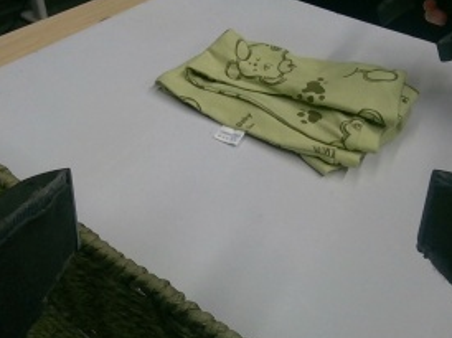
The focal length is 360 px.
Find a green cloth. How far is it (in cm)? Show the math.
Pixel: (325, 107)
Opposite edges: (162, 74), (398, 131)
Apparent size = sqrt((398 - 162)^2 + (131 - 74)^2) = 243 px
Physical size ≈ 25.6 cm
Depth = focal length * physical size / apparent size = 360 * 25.6 / 243 = 37.9 cm
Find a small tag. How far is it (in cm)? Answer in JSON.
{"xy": [230, 136], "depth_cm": 35.2}
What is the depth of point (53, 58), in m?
0.423
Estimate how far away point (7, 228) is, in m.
0.061
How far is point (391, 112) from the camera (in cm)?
33.9
